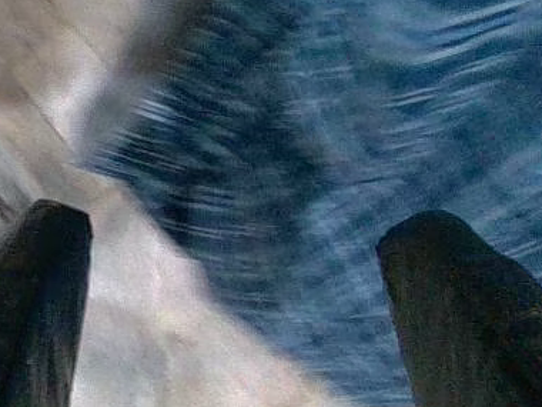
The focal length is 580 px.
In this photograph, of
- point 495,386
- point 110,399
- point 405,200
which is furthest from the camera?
point 110,399

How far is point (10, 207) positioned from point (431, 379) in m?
0.801

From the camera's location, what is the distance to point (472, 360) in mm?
71

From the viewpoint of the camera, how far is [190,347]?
823 millimetres

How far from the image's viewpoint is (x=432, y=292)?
8.3 centimetres

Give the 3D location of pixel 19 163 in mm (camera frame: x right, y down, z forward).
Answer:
(-369, -59, 815)

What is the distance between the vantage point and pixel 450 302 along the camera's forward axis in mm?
78

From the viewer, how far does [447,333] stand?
0.257ft

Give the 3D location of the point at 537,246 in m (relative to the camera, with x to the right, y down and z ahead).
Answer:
(0.065, 0.011, 0.152)

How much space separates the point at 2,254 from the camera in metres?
0.074

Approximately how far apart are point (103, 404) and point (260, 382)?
0.232 metres

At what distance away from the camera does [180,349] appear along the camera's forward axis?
0.816 meters

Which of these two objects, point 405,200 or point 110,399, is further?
point 110,399

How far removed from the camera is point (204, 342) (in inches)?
32.89

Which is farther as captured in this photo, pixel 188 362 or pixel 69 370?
pixel 188 362

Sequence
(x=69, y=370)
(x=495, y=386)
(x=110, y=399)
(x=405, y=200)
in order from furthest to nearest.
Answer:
(x=110, y=399), (x=405, y=200), (x=69, y=370), (x=495, y=386)

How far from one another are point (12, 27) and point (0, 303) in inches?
38.59

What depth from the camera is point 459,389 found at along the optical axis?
0.074 m

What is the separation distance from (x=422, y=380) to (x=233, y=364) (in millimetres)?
787

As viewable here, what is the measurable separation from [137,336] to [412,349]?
75.4cm

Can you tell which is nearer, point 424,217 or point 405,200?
point 424,217

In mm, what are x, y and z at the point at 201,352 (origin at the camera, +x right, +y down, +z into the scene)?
(-101, 215, 827)
